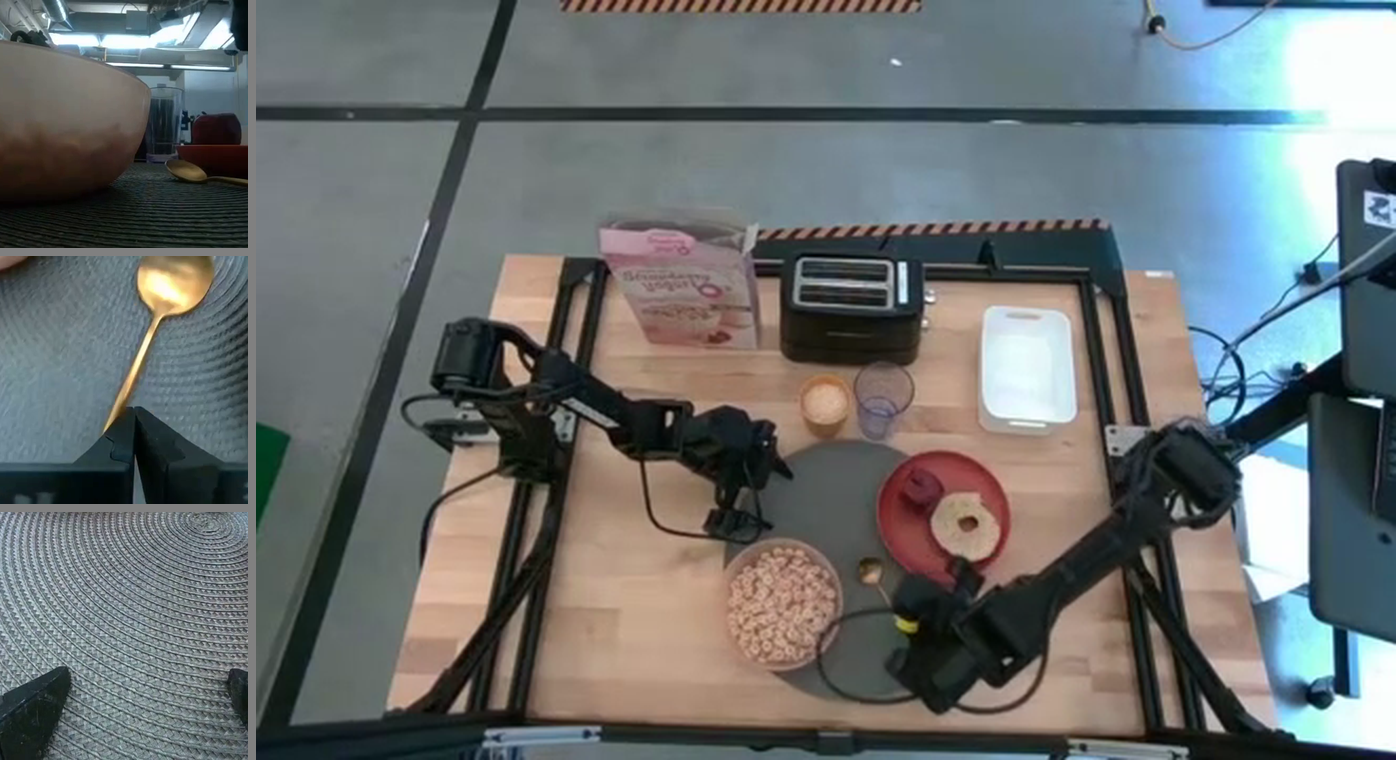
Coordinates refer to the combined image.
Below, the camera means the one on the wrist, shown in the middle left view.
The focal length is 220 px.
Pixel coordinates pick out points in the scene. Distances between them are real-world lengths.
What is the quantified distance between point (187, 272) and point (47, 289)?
8.0cm

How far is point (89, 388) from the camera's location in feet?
0.394

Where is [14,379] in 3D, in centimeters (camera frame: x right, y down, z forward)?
(-6.3, -0.1, 12.4)

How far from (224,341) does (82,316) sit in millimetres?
77

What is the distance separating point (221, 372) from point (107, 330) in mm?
64

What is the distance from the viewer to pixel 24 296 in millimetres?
130

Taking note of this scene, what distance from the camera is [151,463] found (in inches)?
2.83

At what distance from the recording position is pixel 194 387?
115mm

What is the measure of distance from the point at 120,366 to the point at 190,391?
0.125ft

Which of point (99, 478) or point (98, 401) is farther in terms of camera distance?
point (98, 401)

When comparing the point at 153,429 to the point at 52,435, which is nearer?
the point at 153,429

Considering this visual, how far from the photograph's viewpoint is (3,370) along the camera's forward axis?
0.125 m

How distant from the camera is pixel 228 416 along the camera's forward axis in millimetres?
111

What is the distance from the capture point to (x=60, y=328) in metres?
0.126

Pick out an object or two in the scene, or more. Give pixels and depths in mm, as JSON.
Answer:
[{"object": "spoon", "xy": [173, 287], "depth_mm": 120}]

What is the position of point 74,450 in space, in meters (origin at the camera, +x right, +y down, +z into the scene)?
(-0.026, 0.037, 0.116)

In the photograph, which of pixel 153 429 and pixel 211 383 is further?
pixel 211 383

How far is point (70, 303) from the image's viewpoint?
0.418ft
